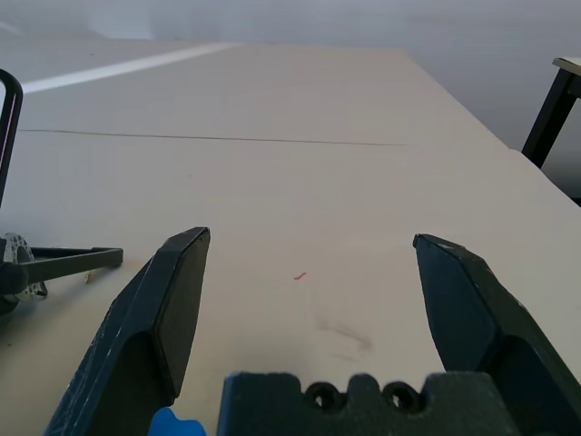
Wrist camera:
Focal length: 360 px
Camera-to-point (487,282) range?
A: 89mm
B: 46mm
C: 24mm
A

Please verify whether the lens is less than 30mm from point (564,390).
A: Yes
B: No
B

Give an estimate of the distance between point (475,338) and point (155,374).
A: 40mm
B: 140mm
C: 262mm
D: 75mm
D

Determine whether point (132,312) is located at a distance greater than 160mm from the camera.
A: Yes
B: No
B

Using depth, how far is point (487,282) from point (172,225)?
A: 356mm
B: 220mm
B

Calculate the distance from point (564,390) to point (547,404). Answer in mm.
5mm.

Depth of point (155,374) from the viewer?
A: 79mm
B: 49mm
A

